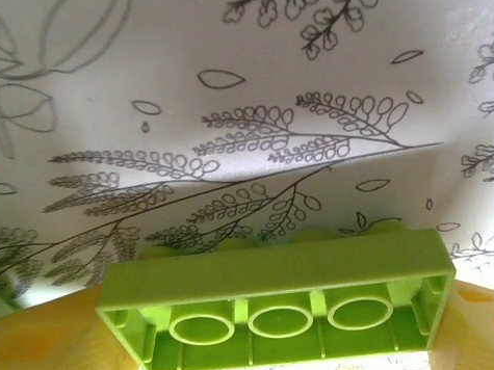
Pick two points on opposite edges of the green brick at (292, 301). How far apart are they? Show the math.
Physical size ≈ 6.4 cm
Endpoints: (103, 320), (451, 286)
Size in pixels = √((451 - 103)² + (320 - 286)²) = 350 px
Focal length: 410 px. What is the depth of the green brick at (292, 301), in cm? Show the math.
Distance = focal length × physical size / size in pixels = 410 × 6.4 / 350 = 7.5 cm
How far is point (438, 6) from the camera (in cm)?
5.8
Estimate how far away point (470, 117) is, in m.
0.071
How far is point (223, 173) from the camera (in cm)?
7.6
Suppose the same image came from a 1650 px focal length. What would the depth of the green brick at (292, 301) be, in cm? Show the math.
Distance = focal length × physical size / size in pixels = 1650 × 6.4 / 350 = 30.2 cm
